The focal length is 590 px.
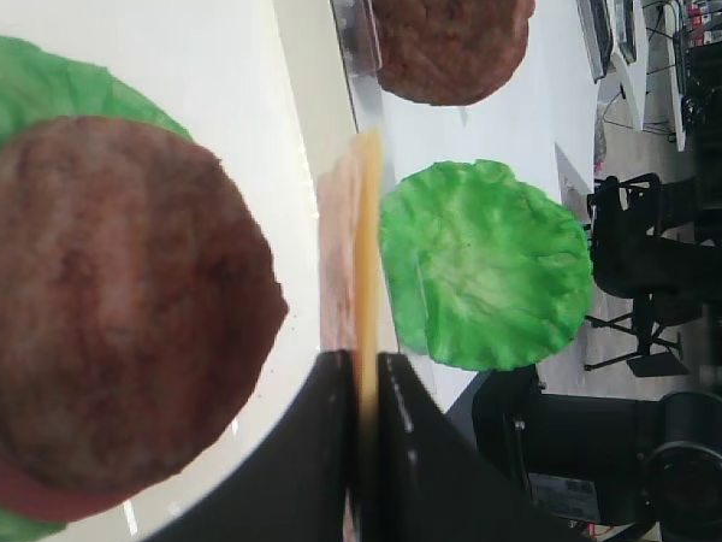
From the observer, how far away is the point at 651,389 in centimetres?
365.7

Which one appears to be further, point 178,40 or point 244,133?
point 244,133

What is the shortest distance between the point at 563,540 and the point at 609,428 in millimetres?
434

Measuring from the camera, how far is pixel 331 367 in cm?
10.9

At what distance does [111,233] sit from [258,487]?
0.09 metres

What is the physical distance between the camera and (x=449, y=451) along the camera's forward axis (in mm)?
82

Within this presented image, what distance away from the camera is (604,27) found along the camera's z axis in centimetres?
116.2

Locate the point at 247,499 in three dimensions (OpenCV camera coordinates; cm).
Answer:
(-1.3, 2.6, 7.0)

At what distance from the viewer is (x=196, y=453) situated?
0.15 m

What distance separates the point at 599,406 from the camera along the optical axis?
47.0 centimetres

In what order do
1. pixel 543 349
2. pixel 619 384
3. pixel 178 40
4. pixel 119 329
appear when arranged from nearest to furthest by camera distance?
pixel 119 329 → pixel 178 40 → pixel 543 349 → pixel 619 384

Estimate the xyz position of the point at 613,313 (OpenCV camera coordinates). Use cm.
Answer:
(155.1, 26.1, 367.8)

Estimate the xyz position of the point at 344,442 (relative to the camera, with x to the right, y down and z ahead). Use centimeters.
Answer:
(-0.3, 2.8, 9.9)

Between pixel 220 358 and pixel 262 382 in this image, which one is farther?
pixel 262 382

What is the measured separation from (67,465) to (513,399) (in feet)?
1.36

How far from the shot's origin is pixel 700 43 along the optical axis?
8.602 feet

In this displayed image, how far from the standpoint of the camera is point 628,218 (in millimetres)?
3154

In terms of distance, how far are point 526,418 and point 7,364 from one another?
1.398 feet

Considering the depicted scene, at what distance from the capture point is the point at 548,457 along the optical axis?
0.47 m

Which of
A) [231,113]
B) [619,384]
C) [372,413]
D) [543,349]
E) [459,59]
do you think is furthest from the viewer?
[619,384]

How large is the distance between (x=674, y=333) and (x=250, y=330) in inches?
151.52

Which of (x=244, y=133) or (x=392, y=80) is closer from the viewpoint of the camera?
(x=244, y=133)

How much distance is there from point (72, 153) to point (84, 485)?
0.237 ft
